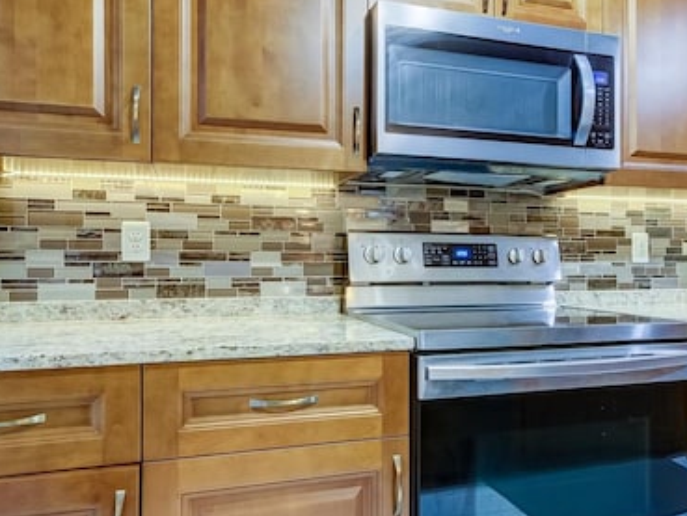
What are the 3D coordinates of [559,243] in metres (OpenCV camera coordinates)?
(0.74, -0.05, 2.06)

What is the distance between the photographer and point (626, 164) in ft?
5.92

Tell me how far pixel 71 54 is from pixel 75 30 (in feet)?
0.18

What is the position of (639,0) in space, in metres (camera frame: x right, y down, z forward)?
(0.90, -0.78, 1.81)

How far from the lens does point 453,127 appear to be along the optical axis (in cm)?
156

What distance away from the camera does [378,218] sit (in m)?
1.90

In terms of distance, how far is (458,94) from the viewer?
5.15 feet

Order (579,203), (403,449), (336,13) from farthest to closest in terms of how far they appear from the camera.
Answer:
(579,203)
(336,13)
(403,449)

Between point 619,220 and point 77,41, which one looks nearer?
point 77,41

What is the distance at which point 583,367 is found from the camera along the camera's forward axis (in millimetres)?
1395

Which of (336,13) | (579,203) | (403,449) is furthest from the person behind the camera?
(579,203)

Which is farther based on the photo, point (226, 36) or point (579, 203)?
point (579, 203)

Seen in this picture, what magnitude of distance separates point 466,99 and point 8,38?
42.0 inches

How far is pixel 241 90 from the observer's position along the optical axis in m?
1.50

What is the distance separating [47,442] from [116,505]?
169 mm

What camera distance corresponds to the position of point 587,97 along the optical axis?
5.27 feet

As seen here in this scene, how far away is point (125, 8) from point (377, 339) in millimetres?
940

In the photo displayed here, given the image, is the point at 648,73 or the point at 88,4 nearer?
the point at 88,4

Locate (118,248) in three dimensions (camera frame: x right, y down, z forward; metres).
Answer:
(-0.61, -0.03, 1.71)

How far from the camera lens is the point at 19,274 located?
1651 millimetres

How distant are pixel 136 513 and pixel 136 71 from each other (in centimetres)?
94

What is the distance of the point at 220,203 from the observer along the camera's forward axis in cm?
178

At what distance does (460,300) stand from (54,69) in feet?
4.10
